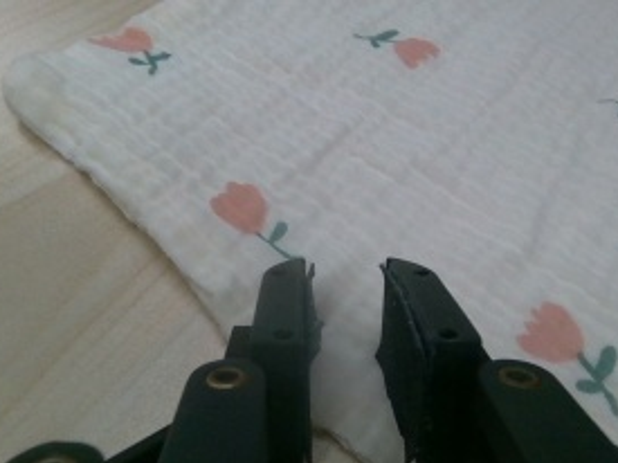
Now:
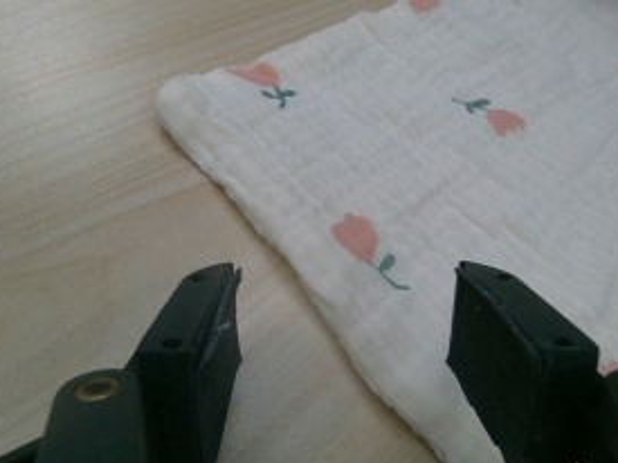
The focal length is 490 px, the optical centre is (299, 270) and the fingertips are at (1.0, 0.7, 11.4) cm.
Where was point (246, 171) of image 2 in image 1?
[108, 152]
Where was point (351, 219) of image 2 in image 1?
[235, 188]
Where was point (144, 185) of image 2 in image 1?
out of view
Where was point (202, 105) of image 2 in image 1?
[57, 84]
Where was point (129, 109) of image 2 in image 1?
out of view
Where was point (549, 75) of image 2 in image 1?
out of view
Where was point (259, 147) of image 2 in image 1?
[125, 122]
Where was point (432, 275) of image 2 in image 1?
[331, 239]
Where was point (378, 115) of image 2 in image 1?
[267, 66]
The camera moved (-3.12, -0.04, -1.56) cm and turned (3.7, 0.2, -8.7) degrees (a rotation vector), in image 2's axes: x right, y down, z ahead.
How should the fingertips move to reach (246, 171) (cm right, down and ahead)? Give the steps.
Same point in image 1: (108, 152)
Lens distortion: small
With the camera's turn undone = (108, 152) rotated by (-3.7, -0.2, 8.7) degrees = (126, 158)
Shift in x = 126 − 246 = -120 px
Pixels from centre = 126 − 299 = -173 px
Depth = (focal length × move right − pixels from centre × move ahead) / shift = (490 × (-3.12) − (-173) × (-1.56)) / (-120) = (-1528.8 − 269.88) / (-120) = -1798.68 / (-120) = 15.0 cm
Right of the camera = (x − centre x) × depth / focal length = (246 − 299) × 15.0 / 490 = -1.6 cm
Down from the camera = (y − centre y) × depth / focal length = (171 − 270) × 15.0 / 490 = -3.0 cm
Offset = (right, down, depth) − fingertips = (-1.6, -3.0, 15.0) − (1.0, 0.7, 11.4) = (-2.6, -3.7, 3.6) cm
Between the fingers? no
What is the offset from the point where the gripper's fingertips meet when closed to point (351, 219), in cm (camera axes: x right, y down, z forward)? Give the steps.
Same point in image 1: (235, 188)
Lens distortion: small
With the camera's turn undone = (235, 188) rotated by (-3.7, -0.2, 8.7) degrees = (245, 211)
Shift in x = 245 − 351 = -106 px
Pixels from centre = 245 − 299 = -54 px
Depth = (focal length × move right − pixels from centre × move ahead) / shift = (490 × (-3.12) − (-54) × (-1.56)) / (-106) = (-1528.8 − 84.24) / (-106) = -1613.04 / (-106) = 15.2 cm
Right of the camera = (x − centre x) × depth / focal length = (351 − 299) × 15.2 / 490 = 1.6 cm
Down from the camera = (y − centre y) × depth / focal length = (219 − 270) × 15.2 / 490 = -1.6 cm
Offset = (right, down, depth) − fingertips = (1.6, -1.6, 15.2) − (1.0, 0.7, 11.4) = (0.6, -2.3, 3.8) cm
Between the fingers? no
